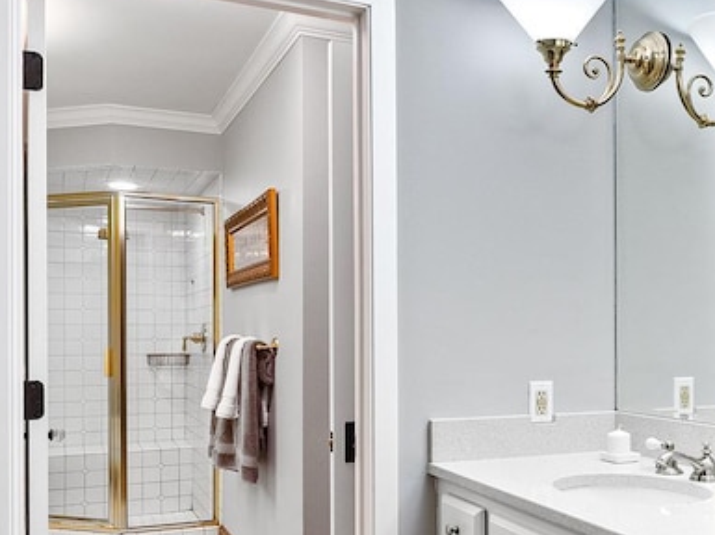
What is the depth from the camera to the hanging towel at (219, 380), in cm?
420.3
